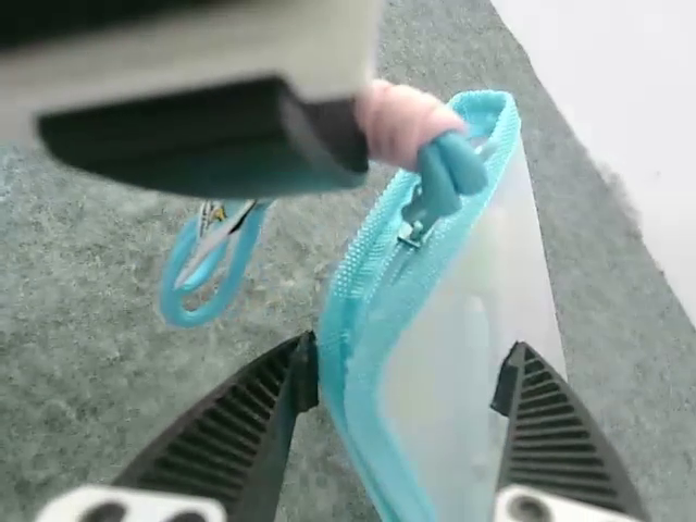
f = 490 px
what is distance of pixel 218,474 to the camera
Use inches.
3.2 in
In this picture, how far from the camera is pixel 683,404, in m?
0.349 m
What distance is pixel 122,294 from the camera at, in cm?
23.0 cm
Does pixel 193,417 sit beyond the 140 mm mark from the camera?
No
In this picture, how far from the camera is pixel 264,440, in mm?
92 mm
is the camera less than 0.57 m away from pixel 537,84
Yes
